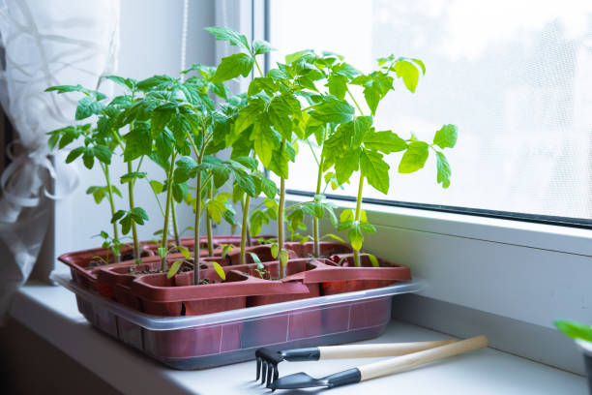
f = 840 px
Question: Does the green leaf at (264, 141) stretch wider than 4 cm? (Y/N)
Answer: N

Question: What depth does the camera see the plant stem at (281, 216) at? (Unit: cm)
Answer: 89.0 cm

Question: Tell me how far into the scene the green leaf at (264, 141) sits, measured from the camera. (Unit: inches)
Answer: 30.5 in

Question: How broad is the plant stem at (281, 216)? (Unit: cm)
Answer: 0.5 cm

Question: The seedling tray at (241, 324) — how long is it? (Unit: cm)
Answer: 32.6 cm

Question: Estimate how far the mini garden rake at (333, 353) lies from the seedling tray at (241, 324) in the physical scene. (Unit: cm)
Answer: 9.4 cm

